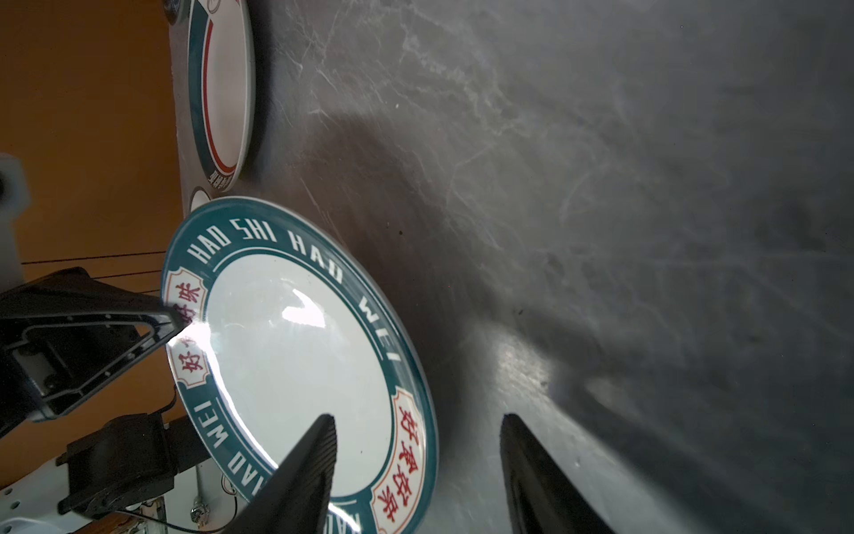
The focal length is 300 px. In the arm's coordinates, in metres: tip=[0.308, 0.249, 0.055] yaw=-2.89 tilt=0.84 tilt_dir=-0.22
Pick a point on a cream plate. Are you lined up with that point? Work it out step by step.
Cream plate: at (292, 347)
Going straight down, the gripper lands at: (483, 380)
Error right in the picture ≈ -0.097 m
Error up in the picture ≈ -0.005 m (measured in the arm's xy plane; from this camera angle, the point appears above the landing spot)
Picture right, in the arm's axes = (cos(yaw), sin(yaw)) = (cos(-2.89), sin(-2.89)) = (-0.969, -0.249)
Picture up, in the arm's axes = (-sin(yaw), cos(yaw)) = (0.249, -0.969)
Move = error right × picture right + error up × picture up = -0.097 × (-0.969, -0.249) + (-0.005) × (0.249, -0.969) = (0.093, 0.029) m
Goal = tip + move = (0.308, 0.249) + (0.093, 0.029) = (0.401, 0.278) m
Length of the move = √(0.093² + 0.029²) = 0.097 m
Lined up (within 0.02 m)? 0.097 ≥ 0.02, so no
